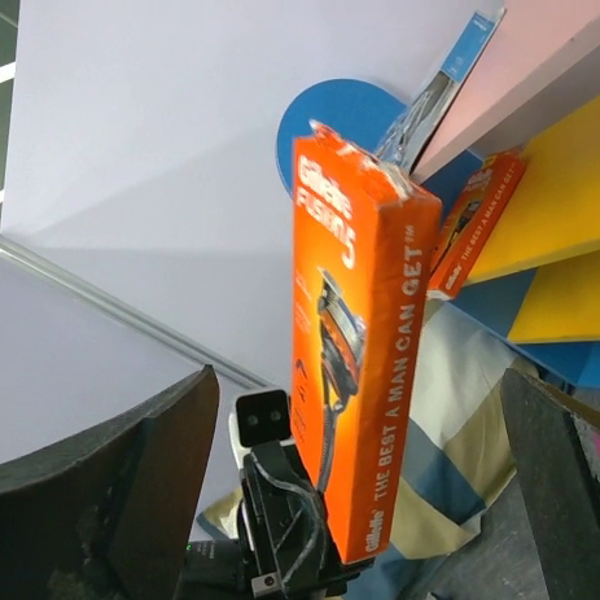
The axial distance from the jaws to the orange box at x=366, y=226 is 5 cm.
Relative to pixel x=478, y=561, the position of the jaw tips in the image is higher.
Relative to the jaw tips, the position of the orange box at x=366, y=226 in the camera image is higher.
